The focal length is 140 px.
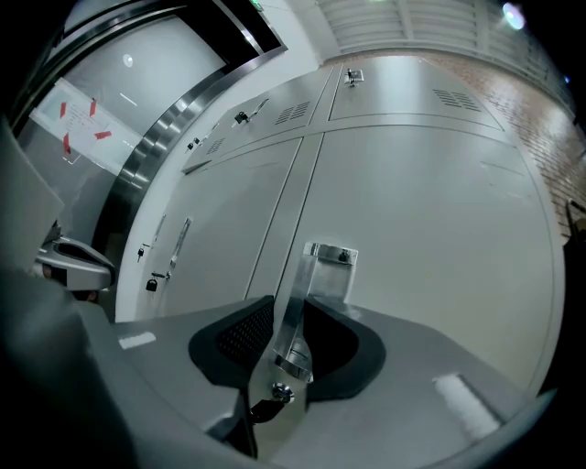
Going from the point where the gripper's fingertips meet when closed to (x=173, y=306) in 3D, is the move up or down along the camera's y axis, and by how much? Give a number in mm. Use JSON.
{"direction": "down", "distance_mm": 83}

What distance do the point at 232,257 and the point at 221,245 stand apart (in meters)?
0.033

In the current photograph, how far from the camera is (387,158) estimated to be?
0.348ft

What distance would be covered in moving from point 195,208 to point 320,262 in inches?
11.35

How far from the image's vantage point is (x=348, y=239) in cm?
10.0

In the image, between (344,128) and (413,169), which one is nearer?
(413,169)

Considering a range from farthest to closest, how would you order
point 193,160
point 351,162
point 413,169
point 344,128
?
point 193,160 > point 344,128 > point 351,162 > point 413,169

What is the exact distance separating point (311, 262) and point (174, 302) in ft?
0.851

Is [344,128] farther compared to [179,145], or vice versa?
[179,145]

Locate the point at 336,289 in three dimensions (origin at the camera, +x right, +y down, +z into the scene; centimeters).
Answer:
(3.1, 4.2, 9.1)

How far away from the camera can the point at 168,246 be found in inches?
11.06

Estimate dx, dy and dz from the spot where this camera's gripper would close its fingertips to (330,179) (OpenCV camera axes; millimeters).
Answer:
(45, -103, 21)

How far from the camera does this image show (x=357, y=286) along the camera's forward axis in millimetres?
85

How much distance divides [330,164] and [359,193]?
0.049 metres

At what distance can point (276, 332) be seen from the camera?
9.7cm

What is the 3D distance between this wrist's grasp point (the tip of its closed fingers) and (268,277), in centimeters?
2.2

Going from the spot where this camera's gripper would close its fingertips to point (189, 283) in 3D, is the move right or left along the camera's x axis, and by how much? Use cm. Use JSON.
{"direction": "left", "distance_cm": 15.1}

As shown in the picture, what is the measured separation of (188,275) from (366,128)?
0.326m

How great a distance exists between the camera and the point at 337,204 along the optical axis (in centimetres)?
11.5

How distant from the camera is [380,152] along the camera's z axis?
0.112m

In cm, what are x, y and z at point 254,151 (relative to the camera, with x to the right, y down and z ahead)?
(-6.9, -14.2, 22.7)

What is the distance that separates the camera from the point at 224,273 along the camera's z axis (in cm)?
14.8

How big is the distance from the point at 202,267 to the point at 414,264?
0.233 m

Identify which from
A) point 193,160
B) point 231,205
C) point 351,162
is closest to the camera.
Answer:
point 351,162

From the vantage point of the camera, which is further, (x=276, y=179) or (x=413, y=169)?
(x=276, y=179)

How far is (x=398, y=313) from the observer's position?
66 mm

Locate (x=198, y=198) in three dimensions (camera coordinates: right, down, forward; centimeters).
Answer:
(-21.3, -7.2, 27.6)
